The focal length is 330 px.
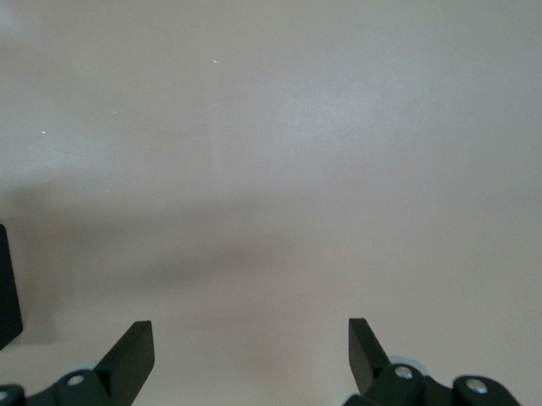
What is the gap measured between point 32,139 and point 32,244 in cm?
20.0

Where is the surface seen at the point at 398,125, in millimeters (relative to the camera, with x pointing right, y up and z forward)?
(222, 135, 578)

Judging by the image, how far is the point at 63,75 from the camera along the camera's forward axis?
590mm

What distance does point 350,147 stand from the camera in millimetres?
587

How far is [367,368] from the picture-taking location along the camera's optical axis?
12.0cm

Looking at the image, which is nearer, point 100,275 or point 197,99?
point 197,99

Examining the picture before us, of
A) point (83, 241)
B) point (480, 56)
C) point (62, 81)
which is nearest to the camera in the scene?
point (480, 56)

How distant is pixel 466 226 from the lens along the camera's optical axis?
599 millimetres

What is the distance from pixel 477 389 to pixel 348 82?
54.9cm

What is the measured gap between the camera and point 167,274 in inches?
25.10

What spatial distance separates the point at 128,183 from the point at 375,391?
1.972ft

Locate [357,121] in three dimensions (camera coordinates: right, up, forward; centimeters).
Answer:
(15.2, 14.3, 58.0)

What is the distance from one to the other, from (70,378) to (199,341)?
1.958ft

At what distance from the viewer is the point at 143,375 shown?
0.457 ft

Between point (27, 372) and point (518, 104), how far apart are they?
1071 mm

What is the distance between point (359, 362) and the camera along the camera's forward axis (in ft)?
0.442

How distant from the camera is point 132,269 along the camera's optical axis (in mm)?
639

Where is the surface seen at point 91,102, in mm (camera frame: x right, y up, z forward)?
(-322, 180, 595)

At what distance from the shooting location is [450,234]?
0.602m

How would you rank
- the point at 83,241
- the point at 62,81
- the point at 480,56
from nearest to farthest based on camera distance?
the point at 480,56 → the point at 62,81 → the point at 83,241

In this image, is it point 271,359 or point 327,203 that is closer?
point 327,203

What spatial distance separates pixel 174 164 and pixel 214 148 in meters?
0.079

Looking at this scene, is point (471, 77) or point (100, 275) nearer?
point (471, 77)
